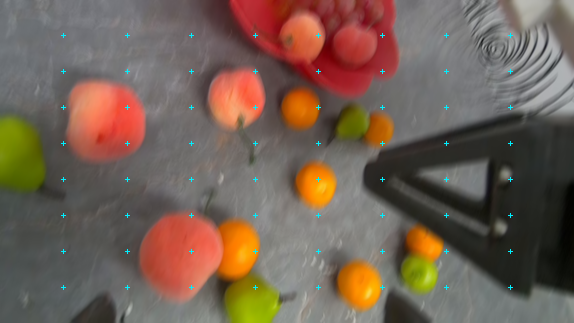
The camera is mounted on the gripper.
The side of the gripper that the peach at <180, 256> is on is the left.
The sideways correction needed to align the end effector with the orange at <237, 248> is 0.7 cm to the left.
